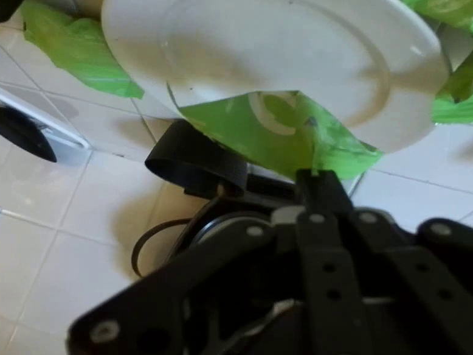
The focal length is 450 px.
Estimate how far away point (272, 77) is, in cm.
30.2
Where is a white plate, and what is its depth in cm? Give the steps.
Position in the image: (241, 8)
Edge pixels: (101, 7), (448, 74)
Size in pixels = √((448 - 101)² + (74 - 7)²) = 353 px
Real size ≈ 19.8 cm
Depth = focal length · real size / size in pixels = 450 · 19.8 / 353 = 25.2 cm
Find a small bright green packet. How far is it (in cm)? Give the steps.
Position in the image: (265, 132)
Edge pixels: (260, 166), (303, 94)
Size in pixels = √((303 - 260)² + (166 - 94)²) = 84 px
Real size ≈ 3.5 cm
Depth = focal length · real size / size in pixels = 450 · 3.5 / 84 = 18.8 cm
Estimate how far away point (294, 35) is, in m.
0.25
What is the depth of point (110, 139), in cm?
55.9
